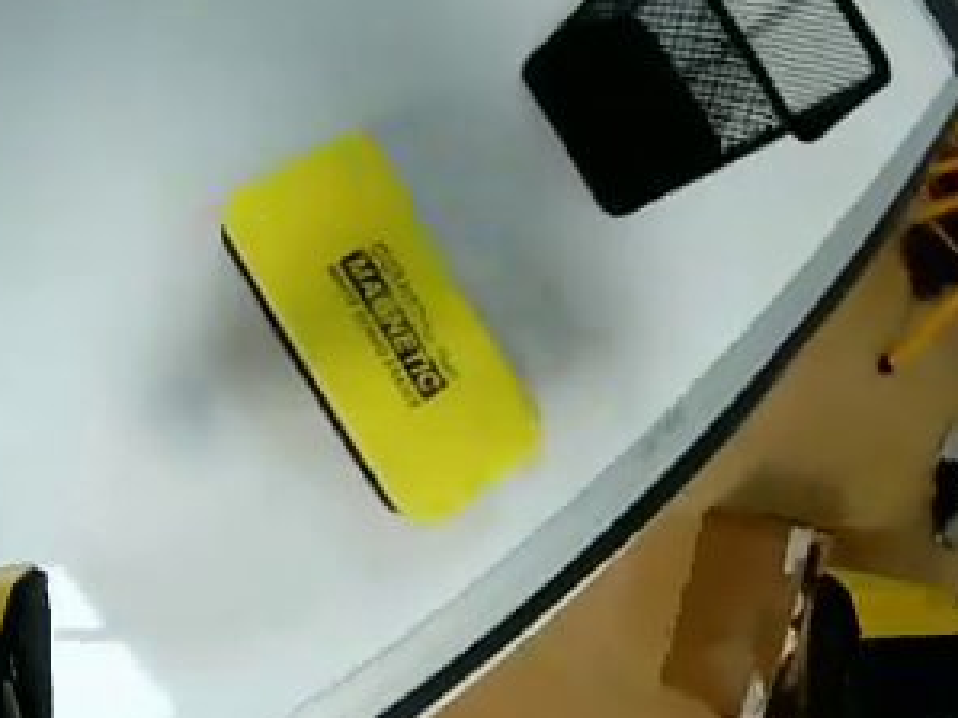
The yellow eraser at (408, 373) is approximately 2.0 inches in width.
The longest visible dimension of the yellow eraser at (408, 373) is 4.2 inches.
